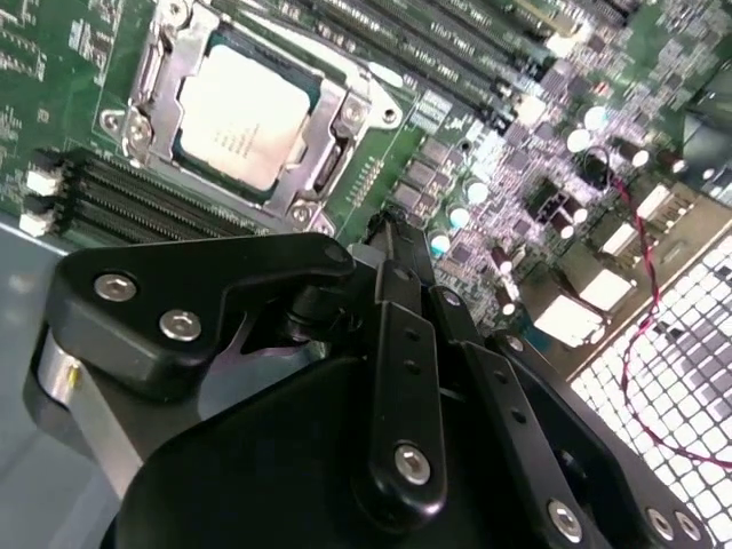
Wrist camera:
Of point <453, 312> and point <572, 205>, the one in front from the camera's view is point <453, 312>.
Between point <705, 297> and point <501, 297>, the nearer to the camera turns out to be point <705, 297>.
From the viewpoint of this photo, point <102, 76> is 17 cm away.
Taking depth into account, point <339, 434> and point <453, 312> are 6 cm apart.
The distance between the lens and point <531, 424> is 9 cm.
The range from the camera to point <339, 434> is 7 cm.
